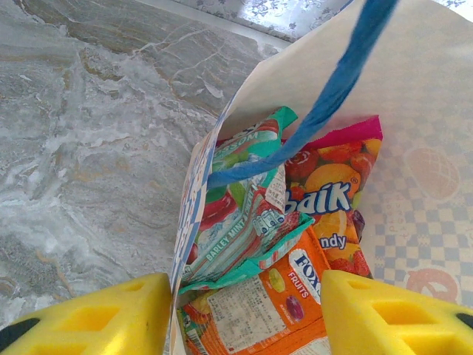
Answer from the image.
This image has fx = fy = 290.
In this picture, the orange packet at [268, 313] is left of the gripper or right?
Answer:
right
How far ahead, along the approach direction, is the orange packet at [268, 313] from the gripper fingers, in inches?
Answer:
roughly 3.4in
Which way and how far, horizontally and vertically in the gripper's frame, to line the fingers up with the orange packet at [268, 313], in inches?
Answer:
0.8in to the right, then 4.7in down
